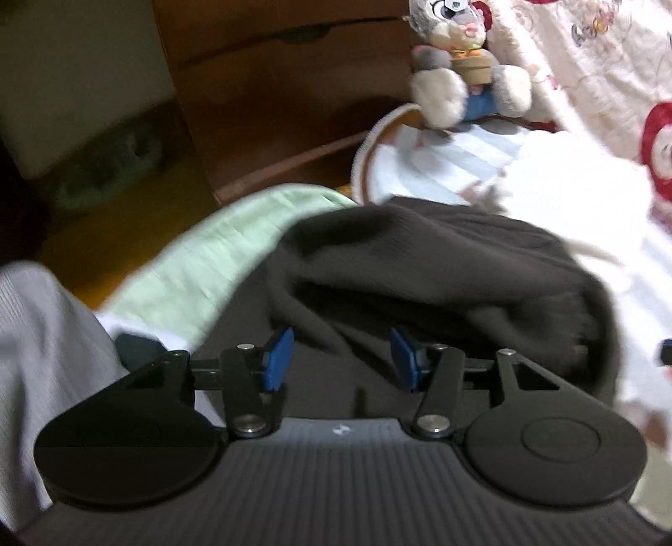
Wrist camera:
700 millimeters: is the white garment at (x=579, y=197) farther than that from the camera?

no

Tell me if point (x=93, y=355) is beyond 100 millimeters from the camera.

yes

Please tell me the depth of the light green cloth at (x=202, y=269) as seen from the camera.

350 millimeters

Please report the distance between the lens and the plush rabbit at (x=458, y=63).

483 millimeters

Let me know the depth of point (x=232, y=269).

351 millimeters

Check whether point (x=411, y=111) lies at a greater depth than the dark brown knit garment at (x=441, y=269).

yes

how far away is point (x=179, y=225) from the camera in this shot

483 millimeters

